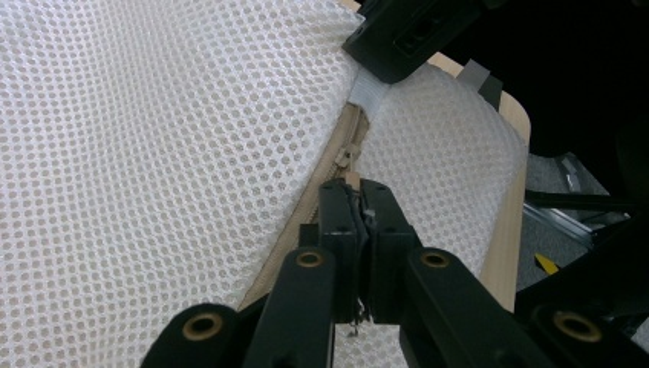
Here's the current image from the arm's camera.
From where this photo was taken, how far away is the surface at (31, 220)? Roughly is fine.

13cm from the camera.

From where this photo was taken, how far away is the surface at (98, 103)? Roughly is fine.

15cm from the camera.

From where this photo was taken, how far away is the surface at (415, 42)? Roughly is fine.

12cm from the camera.

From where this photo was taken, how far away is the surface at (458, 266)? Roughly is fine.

7cm from the camera.

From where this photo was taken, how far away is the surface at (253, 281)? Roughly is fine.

11cm from the camera.

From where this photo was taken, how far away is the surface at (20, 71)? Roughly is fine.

15cm from the camera.

